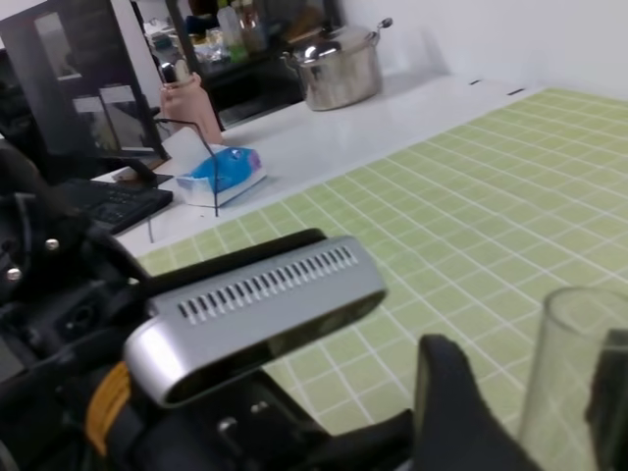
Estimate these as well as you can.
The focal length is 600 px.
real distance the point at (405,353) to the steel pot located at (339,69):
101 cm
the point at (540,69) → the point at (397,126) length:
28 cm
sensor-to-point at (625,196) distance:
70 cm
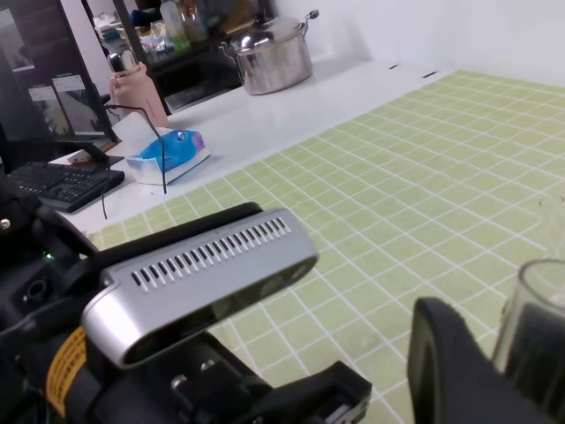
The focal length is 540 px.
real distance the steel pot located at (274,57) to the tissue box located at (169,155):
48 cm
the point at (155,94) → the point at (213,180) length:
57 cm
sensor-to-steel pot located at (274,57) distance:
141 cm
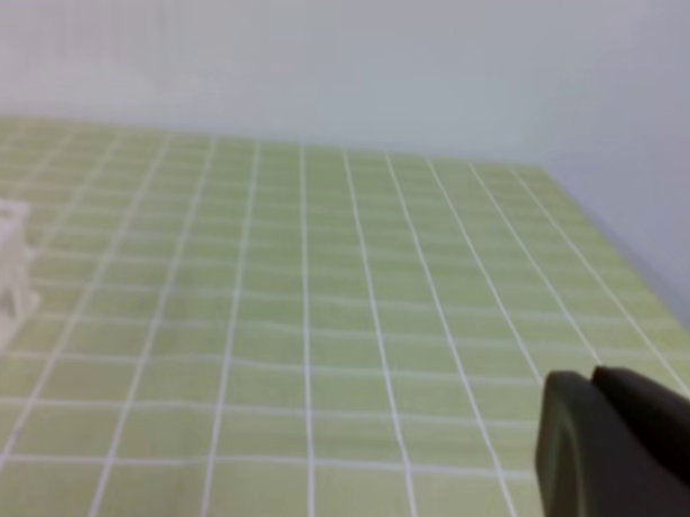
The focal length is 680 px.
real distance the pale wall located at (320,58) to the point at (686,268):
48 cm
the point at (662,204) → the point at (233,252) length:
57 cm
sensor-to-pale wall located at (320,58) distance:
74 cm
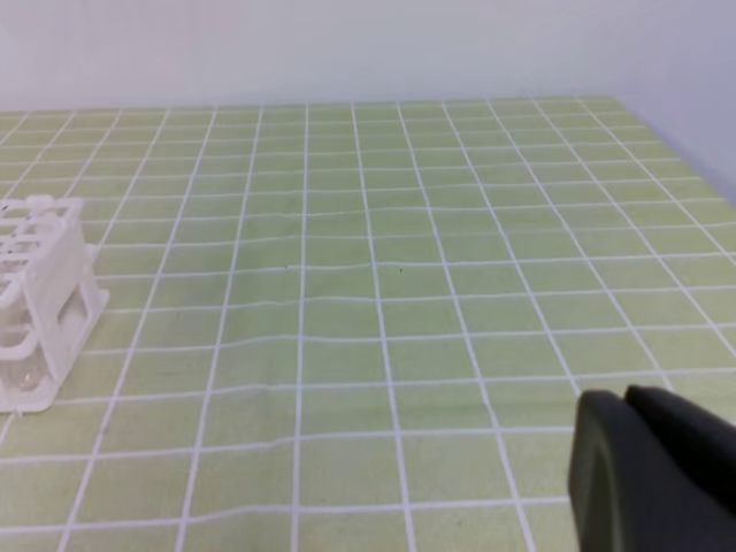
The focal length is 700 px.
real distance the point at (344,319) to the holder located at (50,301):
16 cm
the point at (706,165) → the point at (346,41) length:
44 cm
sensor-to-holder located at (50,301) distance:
35 cm
